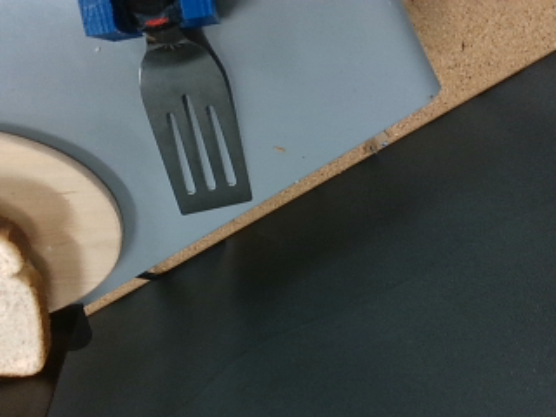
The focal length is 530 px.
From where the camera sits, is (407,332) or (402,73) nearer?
(402,73)

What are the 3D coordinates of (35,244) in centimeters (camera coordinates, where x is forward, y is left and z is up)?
(28.5, 13.4, -2.0)

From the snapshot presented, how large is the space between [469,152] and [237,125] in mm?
297

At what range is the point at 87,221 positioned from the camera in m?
0.282

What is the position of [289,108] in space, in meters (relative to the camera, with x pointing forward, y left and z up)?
(0.281, -0.002, 0.052)

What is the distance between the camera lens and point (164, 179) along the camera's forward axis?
29.4cm

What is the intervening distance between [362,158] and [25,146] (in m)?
0.387

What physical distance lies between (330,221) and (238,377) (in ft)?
0.581

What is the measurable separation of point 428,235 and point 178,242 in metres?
0.226

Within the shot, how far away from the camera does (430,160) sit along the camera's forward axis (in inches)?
20.55

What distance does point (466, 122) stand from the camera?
538 mm

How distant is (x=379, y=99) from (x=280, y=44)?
0.062 meters

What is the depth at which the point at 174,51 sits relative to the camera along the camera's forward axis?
25.3cm

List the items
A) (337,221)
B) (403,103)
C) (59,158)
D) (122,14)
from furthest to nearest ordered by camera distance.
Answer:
(337,221), (403,103), (59,158), (122,14)

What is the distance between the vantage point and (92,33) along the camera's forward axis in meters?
0.203

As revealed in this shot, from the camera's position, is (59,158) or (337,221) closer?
(59,158)

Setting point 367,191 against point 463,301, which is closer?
point 463,301

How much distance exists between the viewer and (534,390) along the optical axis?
0.313m

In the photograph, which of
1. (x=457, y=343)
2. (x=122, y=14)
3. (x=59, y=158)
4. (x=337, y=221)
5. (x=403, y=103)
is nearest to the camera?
(x=122, y=14)

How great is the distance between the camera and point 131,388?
52.0cm

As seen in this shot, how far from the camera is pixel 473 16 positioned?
0.521 meters

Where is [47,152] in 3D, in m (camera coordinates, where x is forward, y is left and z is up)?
(0.262, 0.117, 0.027)

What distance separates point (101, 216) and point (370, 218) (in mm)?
286
